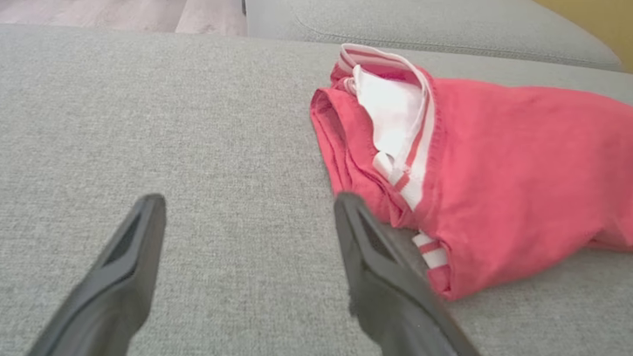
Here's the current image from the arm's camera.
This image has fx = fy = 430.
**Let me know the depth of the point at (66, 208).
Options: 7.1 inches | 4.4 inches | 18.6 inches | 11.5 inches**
7.1 inches

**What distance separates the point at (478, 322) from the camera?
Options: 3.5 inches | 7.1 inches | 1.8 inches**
7.1 inches

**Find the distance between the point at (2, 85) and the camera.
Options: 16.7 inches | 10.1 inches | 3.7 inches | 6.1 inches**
10.1 inches

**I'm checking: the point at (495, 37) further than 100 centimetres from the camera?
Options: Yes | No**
No

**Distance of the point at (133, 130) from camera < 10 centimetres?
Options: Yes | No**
No

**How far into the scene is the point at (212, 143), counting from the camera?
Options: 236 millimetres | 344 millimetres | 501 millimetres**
236 millimetres

